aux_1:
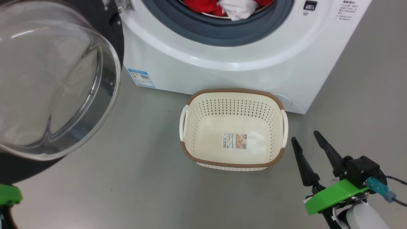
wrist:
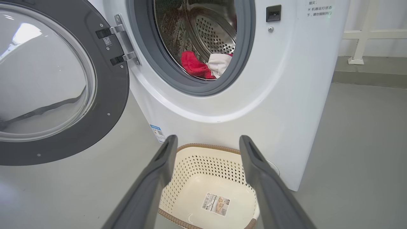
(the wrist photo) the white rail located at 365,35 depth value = 72.2 cm.
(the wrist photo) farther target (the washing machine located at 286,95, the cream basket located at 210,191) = The cream basket.
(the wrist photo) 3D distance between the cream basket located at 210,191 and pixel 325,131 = 50.9 cm.
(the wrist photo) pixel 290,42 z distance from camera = 23.4 cm.
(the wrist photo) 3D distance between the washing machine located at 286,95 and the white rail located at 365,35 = 86.5 cm.
